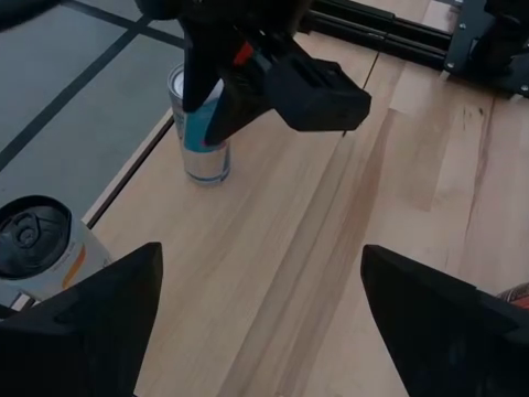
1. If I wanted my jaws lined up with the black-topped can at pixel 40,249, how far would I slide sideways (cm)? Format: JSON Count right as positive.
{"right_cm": -12.6}
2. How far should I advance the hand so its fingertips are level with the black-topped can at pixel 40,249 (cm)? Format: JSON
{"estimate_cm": 8.7}
